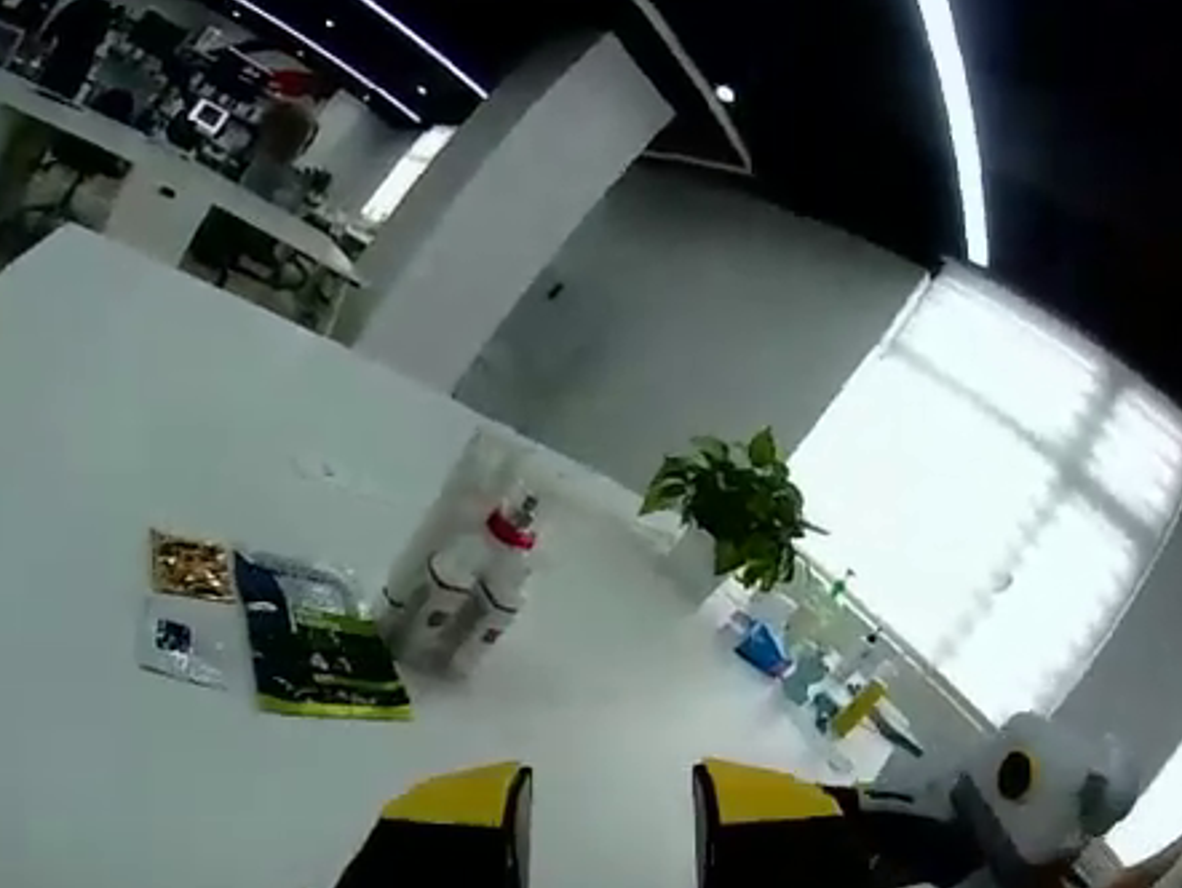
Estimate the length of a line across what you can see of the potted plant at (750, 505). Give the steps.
True size: about 27.8 cm
Opposite edges: (682, 537), (796, 485)
Apparent size = sqrt((796 - 682)^2 + (537 - 485)^2) = 125 px
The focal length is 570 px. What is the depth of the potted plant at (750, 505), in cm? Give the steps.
Depth = focal length * true size / apparent size = 570 * 27.8 / 125 = 126.8 cm
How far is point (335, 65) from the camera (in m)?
3.913
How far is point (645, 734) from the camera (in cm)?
55.1
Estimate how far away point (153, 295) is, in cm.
57.8
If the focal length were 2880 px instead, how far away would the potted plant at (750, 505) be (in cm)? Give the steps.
Depth = focal length * true size / apparent size = 2880 * 27.8 / 125 = 640.5 cm
